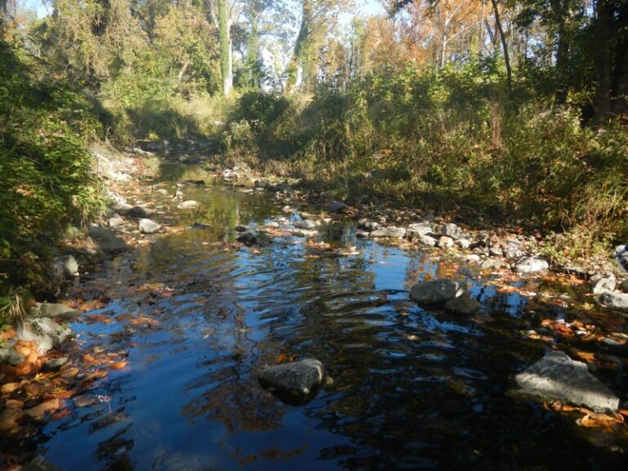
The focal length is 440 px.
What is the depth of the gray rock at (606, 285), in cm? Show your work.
Edges: (591, 287), (617, 281)
Actual size ~ 36.4 cm
Apparent size = sqrt((617 - 591)**2 + (287 - 281)**2) = 27 px
Depth = focal length * actual size / apparent size = 440 * 36.4 / 27 = 593.2 cm
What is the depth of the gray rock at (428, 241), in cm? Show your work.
Edges: (418, 238), (437, 243)
Actual size ~ 37.7 cm
Apparent size = sqrt((437 - 418)**2 + (243 - 238)**2) = 20 px
Depth = focal length * actual size / apparent size = 440 * 37.7 / 20 = 829.4 cm
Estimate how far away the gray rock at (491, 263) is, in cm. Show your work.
Edges: (481, 263), (502, 264)
Actual size ~ 36.2 cm
Apparent size = sqrt((502 - 481)**2 + (264 - 263)**2) = 21 px
Depth = focal length * actual size / apparent size = 440 * 36.2 / 21 = 758.5 cm
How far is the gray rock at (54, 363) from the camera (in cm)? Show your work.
Edges: (43, 366), (68, 361)
Actual size ~ 23.0 cm
Apparent size = sqrt((68 - 43)**2 + (366 - 361)**2) = 25 px
Depth = focal length * actual size / apparent size = 440 * 23.0 / 25 = 404.8 cm
